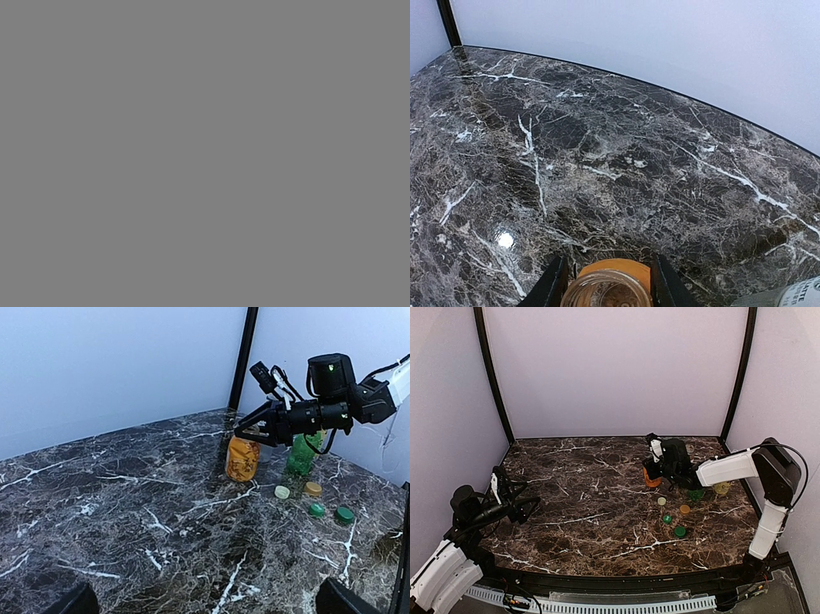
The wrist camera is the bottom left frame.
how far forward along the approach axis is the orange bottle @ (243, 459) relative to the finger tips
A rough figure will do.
392 mm
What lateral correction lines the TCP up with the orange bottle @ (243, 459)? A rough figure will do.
72 mm to the right
